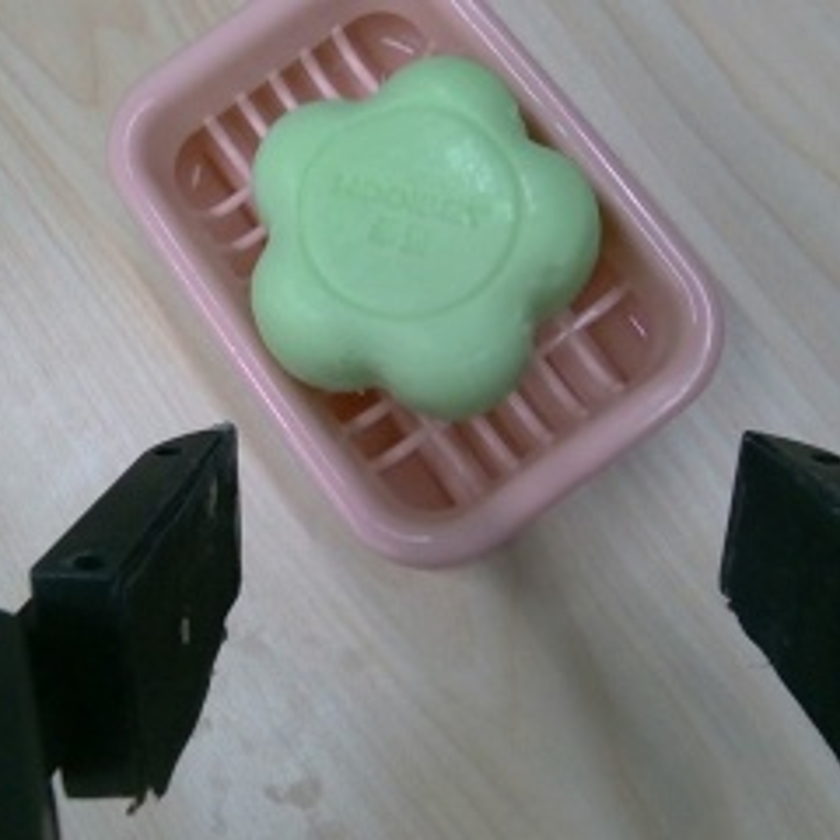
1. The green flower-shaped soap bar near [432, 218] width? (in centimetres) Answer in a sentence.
For the green flower-shaped soap bar near [432, 218], the width is 5.8 centimetres.
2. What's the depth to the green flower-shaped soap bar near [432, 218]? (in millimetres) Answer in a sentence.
In camera coordinates, the green flower-shaped soap bar near [432, 218] has a depth of 131 millimetres.
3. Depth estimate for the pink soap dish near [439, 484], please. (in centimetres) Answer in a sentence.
The pink soap dish near [439, 484] sits 16.2 centimetres from the camera.
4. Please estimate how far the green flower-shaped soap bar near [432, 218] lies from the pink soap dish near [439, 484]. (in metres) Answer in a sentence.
Going straight from the green flower-shaped soap bar near [432, 218] to the pink soap dish near [439, 484] covers 0.058 metres.
